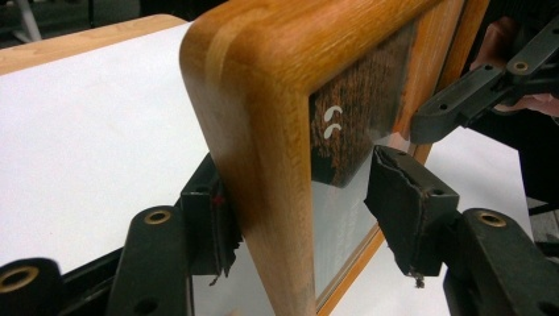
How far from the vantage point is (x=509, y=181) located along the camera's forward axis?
12.59 inches

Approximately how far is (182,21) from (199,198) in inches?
19.85

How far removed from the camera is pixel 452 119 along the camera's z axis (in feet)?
0.39

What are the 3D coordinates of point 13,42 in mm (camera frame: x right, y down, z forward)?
(-1297, -565, 1391)

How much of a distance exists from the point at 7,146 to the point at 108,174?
8.0 centimetres

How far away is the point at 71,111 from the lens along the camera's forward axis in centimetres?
25.9

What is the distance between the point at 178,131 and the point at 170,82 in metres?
0.09

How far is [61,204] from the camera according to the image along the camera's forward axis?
0.631ft

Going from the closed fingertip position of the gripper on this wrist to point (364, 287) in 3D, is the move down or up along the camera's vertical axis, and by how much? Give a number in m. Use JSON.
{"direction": "down", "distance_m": 0.081}

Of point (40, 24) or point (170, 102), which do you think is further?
point (40, 24)

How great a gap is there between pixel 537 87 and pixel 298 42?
0.454ft

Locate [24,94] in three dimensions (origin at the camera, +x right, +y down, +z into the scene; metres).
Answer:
(-0.236, -0.059, 0.262)

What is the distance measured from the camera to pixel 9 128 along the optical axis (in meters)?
0.23

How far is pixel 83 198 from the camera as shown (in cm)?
19.9

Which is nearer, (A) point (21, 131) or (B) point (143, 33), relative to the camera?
(A) point (21, 131)

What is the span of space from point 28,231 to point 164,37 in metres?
0.32

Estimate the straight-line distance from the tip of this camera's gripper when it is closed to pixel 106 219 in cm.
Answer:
15.2

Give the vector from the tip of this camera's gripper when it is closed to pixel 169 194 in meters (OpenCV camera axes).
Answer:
(-0.093, 0.020, 0.102)

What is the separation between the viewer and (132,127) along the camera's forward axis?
0.26 m

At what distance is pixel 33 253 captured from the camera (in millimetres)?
167

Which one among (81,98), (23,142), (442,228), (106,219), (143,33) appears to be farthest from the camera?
(143,33)

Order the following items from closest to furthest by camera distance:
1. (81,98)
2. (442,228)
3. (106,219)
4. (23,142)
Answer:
(442,228) < (106,219) < (23,142) < (81,98)

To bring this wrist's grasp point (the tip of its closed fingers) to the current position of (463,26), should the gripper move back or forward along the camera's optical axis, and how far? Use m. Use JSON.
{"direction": "forward", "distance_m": 0.024}

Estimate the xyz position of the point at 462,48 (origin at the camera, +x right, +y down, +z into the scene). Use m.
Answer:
(0.092, -0.055, 0.143)

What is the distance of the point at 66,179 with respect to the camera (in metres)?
0.21

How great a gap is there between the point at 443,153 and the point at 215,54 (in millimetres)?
346
